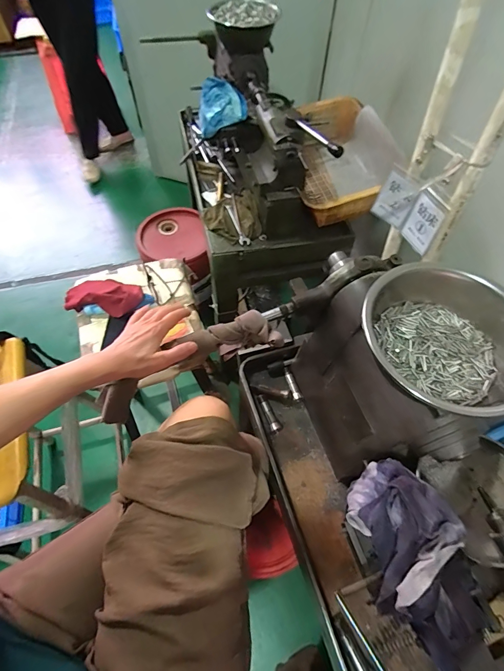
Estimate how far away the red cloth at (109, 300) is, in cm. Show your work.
Opposite edges: (67, 291), (141, 301)
Actual size ≈ 16.2 cm
Apparent size = sqrt((141 - 67)^2 + (301 - 291)^2) = 75 px
Focal length ≈ 350 px
Distance = focal length * actual size / apparent size = 350 * 16.2 / 75 = 75.6 cm
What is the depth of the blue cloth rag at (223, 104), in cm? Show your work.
Opposite edges: (209, 77), (209, 138)
Actual size ≈ 14.7 cm
Apparent size = 138 - 77 = 61 px
Distance = focal length * actual size / apparent size = 350 * 14.7 / 61 = 84.3 cm
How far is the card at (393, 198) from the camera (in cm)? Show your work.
Opposite edges: (409, 176), (383, 221)
Actual size ≈ 9.0 cm
Apparent size = sqrt((409 - 383)^2 + (221 - 176)^2) = 52 px
Distance = focal length * actual size / apparent size = 350 * 9.0 / 52 = 60.6 cm
